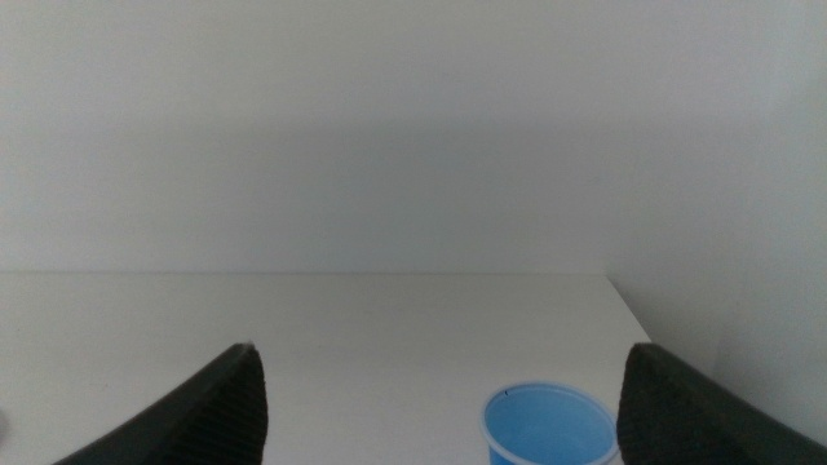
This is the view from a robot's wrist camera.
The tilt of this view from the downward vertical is 70°.
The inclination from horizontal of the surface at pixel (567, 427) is 54°.
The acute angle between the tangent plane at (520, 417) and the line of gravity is 30°.
